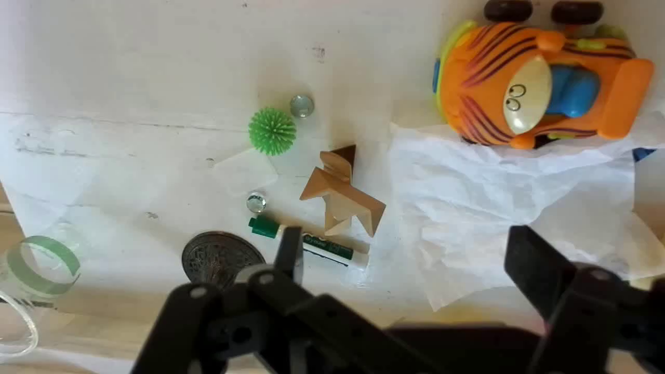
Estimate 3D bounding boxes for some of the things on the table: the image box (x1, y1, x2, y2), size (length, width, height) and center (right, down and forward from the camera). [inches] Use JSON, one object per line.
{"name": "green spiky ball", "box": [249, 108, 296, 156], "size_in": [1.4, 1.3, 1.1], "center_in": [-1.8, -1.9, 12.2]}

